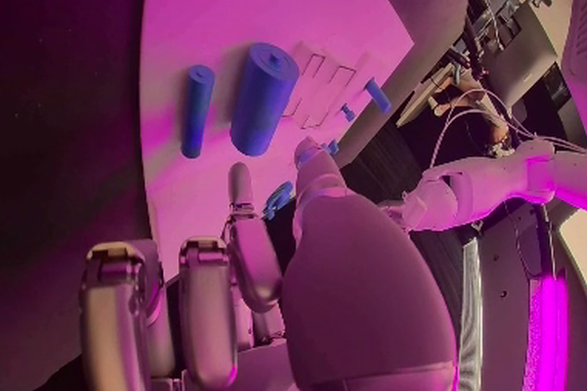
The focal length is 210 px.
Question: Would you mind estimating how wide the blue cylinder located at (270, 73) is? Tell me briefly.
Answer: For the blue cylinder located at (270, 73), the width is 1 inch.

